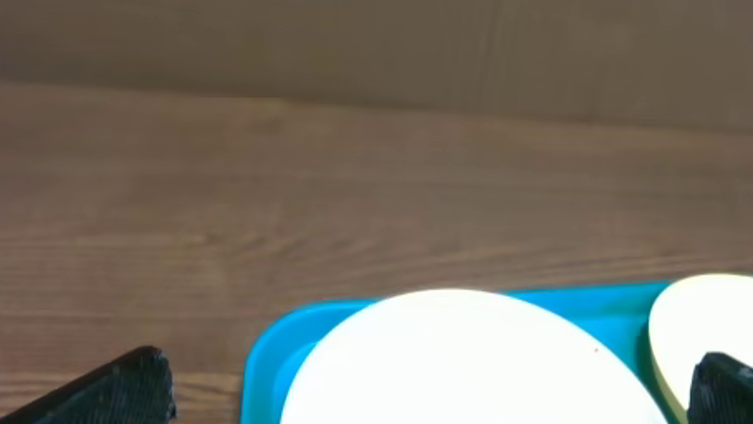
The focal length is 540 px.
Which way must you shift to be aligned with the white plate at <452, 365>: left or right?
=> Right.
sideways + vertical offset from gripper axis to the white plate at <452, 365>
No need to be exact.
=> Right by 0.01 meters, then down by 0.15 meters.
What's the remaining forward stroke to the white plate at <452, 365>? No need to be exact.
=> 0.15 meters.
